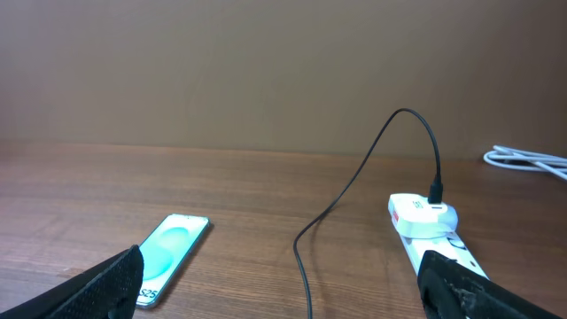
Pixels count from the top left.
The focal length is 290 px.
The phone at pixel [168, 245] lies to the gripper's left.
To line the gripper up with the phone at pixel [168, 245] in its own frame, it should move 5.7 in to the left and 7.2 in down.
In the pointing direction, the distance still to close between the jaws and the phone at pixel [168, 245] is 8.5 in.
